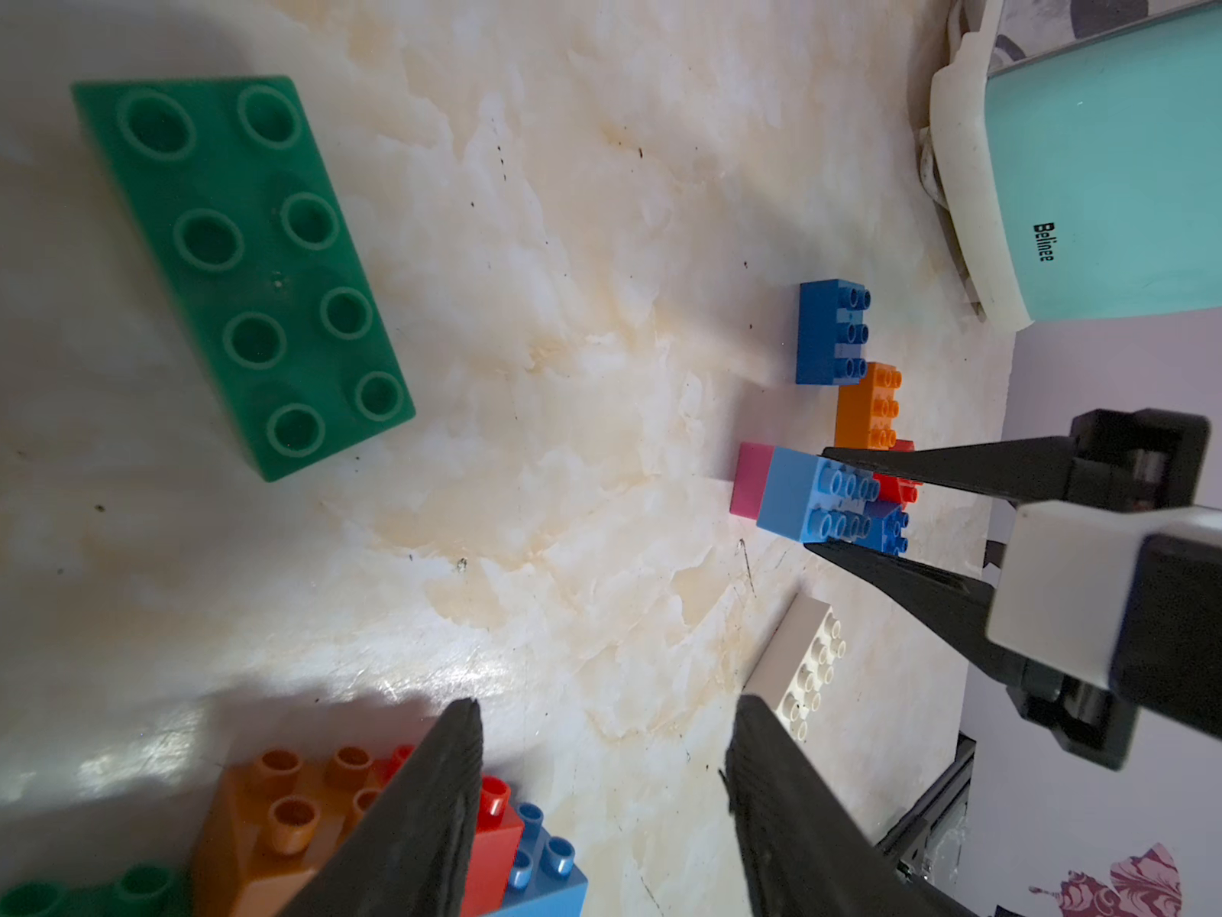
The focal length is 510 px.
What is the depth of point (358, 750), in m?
0.12
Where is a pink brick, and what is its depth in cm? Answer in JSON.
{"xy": [750, 480], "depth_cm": 22.5}
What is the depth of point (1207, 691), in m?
0.09
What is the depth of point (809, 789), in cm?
7.1
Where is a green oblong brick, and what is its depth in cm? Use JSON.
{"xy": [243, 269], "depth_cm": 8.8}
